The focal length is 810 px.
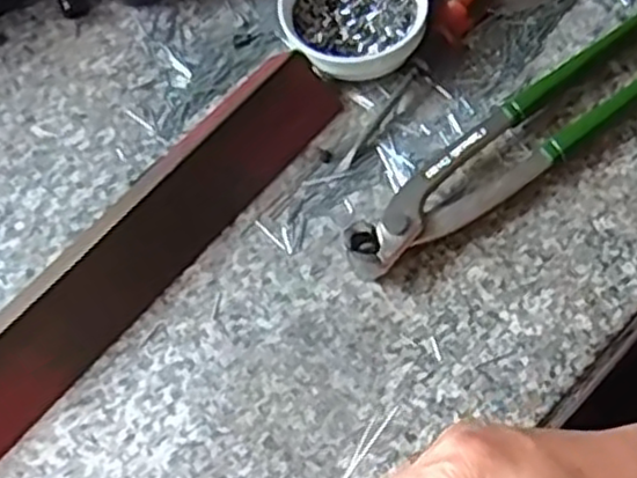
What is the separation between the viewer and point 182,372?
14.24 inches

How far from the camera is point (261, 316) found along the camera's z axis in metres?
0.367

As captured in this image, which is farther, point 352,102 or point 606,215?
point 352,102

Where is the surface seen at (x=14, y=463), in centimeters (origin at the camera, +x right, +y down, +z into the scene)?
(-12.0, 9.2, 35.7)

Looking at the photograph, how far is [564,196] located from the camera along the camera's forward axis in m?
0.368

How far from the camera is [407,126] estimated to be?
398 millimetres

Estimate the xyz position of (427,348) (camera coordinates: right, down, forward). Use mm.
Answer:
(48, 48, 346)

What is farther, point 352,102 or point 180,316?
point 352,102

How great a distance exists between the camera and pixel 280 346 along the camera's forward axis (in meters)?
0.359

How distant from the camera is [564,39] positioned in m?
0.410

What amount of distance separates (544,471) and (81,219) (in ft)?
0.837

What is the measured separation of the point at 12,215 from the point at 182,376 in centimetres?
12.1

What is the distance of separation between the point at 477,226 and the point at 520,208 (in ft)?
0.074

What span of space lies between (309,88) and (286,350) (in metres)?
0.134

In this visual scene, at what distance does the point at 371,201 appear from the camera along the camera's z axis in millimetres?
383

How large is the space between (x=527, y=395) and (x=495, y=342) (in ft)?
0.090

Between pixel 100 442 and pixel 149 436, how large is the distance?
20mm

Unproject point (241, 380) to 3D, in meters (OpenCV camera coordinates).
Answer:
(-0.030, 0.060, 0.355)

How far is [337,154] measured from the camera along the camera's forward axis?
39.8 centimetres

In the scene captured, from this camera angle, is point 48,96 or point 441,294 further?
point 48,96

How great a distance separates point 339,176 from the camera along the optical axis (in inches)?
15.43
